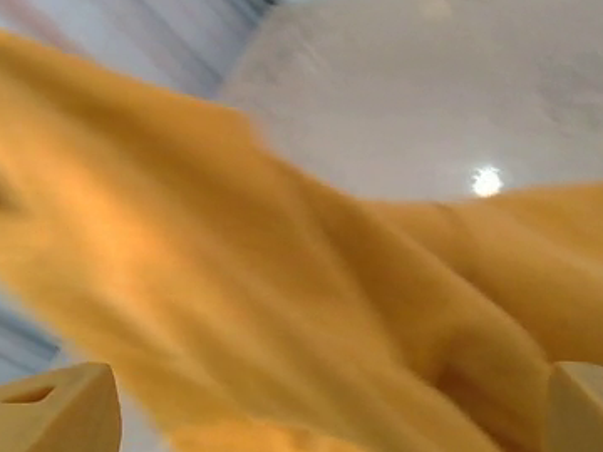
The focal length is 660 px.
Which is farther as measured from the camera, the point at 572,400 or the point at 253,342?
the point at 253,342

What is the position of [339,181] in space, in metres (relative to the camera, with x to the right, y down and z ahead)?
(0.037, -0.043, 0.635)

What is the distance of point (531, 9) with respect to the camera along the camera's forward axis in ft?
1.967

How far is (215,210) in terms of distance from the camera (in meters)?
0.142

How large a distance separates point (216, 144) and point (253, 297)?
0.033 m

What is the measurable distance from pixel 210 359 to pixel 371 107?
21.84 inches

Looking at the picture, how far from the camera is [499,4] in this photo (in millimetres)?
629

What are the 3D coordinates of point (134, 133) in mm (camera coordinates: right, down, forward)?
(-34, -19, 136)

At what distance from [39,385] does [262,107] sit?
0.711 m

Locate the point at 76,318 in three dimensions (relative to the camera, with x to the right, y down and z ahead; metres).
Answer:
(-0.048, 0.020, 0.146)

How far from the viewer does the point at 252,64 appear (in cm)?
84.7

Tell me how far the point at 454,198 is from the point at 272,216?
417 mm

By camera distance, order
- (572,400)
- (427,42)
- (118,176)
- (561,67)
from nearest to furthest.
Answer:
(572,400) → (118,176) → (561,67) → (427,42)

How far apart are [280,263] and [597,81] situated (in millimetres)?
460

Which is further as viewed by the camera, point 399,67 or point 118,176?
point 399,67

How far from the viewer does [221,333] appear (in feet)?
0.438

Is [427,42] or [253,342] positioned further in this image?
[427,42]

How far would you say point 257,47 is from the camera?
0.866 m

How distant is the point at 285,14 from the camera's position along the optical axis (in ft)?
2.847

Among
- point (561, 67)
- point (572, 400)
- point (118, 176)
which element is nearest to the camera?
point (572, 400)

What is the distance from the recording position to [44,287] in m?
0.139

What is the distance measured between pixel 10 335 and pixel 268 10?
20.79 inches

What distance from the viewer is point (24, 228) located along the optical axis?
0.425 ft
